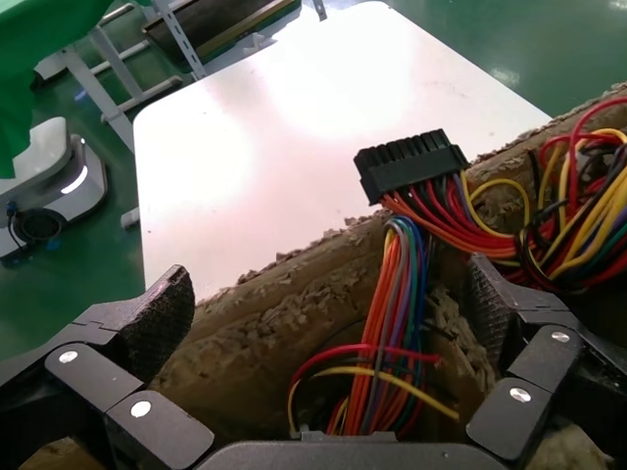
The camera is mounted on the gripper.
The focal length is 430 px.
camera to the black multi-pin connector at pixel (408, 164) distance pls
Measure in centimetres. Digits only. 16.5
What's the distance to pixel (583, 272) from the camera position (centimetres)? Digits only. 14.5
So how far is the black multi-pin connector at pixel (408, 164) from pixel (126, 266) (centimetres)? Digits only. 158.6
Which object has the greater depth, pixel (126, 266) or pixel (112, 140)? pixel (112, 140)
